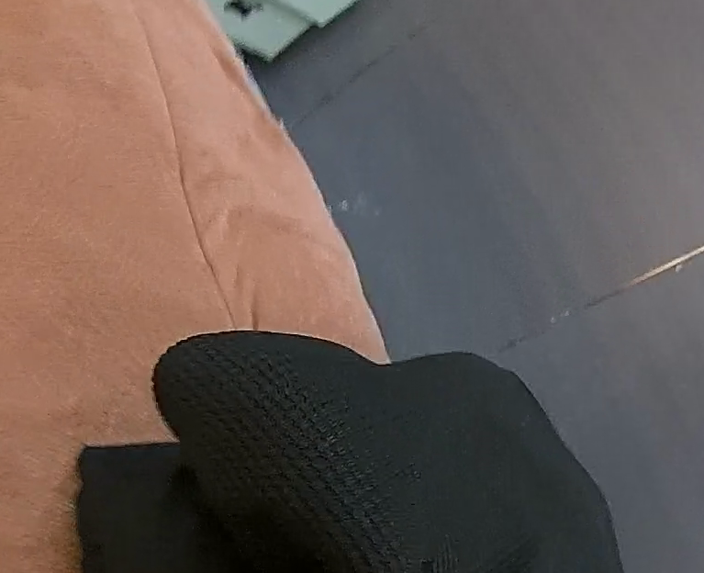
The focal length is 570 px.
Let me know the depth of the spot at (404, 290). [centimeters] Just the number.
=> 114
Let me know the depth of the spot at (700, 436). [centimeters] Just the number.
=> 85
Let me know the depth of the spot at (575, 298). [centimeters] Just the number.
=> 98
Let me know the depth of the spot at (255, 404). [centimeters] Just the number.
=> 10
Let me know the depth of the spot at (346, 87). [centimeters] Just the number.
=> 122
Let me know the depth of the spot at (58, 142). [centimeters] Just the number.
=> 20
